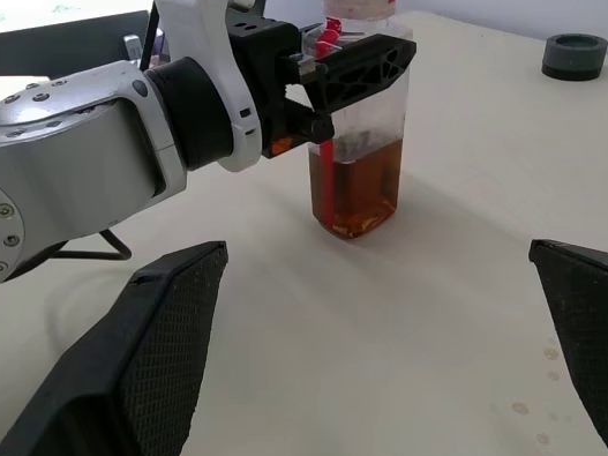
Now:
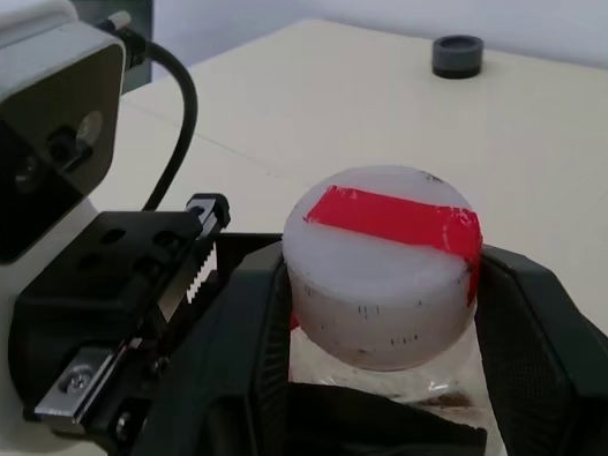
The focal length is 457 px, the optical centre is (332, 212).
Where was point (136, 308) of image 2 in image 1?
moved
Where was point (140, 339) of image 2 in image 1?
moved
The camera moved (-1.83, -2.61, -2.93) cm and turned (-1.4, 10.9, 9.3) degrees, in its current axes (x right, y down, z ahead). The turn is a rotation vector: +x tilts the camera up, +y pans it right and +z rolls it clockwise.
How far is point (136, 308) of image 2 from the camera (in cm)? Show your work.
Same point in image 1: it moved, so can't triangulate
Depth by eye: about 10.7 cm
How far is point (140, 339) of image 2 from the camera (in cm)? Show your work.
Same point in image 1: it moved, so can't triangulate
Depth by eye: about 10.8 cm
